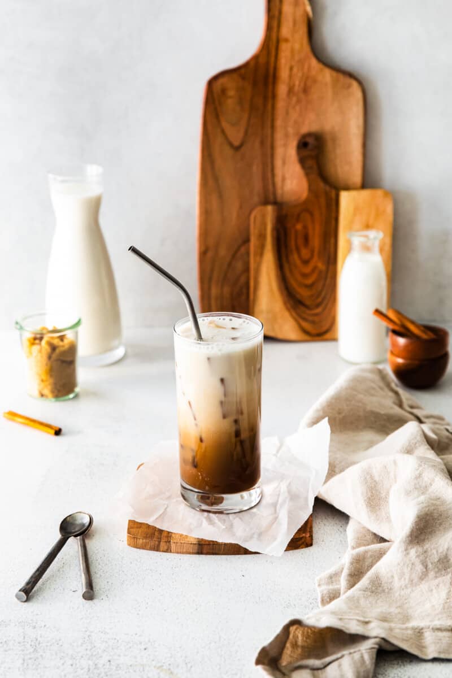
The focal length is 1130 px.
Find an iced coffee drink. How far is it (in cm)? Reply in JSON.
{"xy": [219, 411], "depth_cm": 90.2}
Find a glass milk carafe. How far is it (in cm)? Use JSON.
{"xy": [83, 265], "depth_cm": 122.4}
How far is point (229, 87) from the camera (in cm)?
125.0
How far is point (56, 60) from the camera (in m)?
1.255
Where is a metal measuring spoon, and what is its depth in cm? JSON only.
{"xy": [65, 533], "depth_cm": 90.5}
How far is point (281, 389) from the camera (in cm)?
117.8
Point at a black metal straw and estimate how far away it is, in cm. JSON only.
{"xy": [176, 285], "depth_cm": 88.9}
